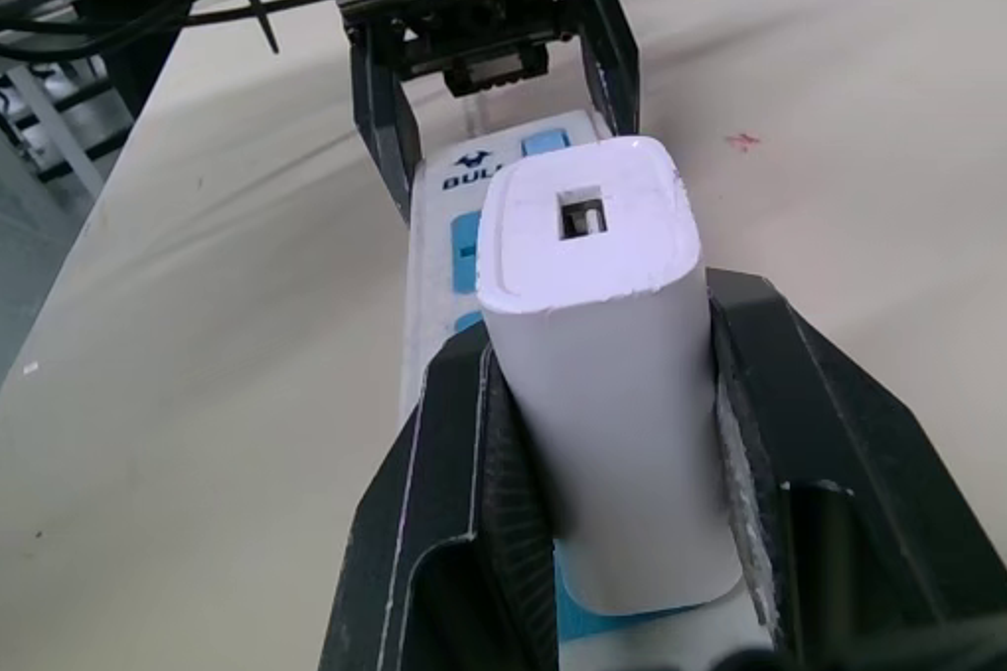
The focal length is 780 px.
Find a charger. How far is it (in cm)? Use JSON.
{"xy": [603, 366], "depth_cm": 7.3}
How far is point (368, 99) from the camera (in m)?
0.22
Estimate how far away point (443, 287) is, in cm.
15.6
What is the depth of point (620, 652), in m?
0.10
